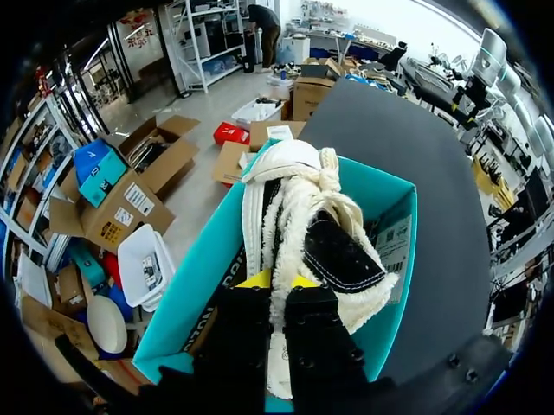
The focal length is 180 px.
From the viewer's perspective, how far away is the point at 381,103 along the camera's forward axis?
611 millimetres

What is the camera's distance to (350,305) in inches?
3.74

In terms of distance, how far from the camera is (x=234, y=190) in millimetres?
206

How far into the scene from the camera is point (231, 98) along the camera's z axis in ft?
7.080

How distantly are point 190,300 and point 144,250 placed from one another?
1065mm

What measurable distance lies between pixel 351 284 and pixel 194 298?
0.174 m

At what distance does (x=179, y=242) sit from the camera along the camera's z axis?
112.8 cm

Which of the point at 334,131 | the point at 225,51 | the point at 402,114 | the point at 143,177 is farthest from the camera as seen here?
the point at 225,51

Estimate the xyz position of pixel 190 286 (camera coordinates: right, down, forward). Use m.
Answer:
(-0.096, 0.092, 0.168)

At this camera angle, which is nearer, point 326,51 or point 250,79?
point 250,79

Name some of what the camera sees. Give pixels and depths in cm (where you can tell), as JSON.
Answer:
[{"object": "shoebox", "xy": [203, 267], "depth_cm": 18.3}, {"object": "sneaker", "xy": [299, 207]}]

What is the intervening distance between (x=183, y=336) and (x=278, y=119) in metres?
1.701

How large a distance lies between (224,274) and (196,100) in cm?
285.7

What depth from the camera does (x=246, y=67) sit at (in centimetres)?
271.9

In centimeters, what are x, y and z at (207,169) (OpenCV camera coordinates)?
(-61.0, -28.1, 146.5)

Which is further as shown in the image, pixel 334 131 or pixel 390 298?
pixel 334 131

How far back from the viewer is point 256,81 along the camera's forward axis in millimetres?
2477

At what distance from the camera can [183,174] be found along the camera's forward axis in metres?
1.434
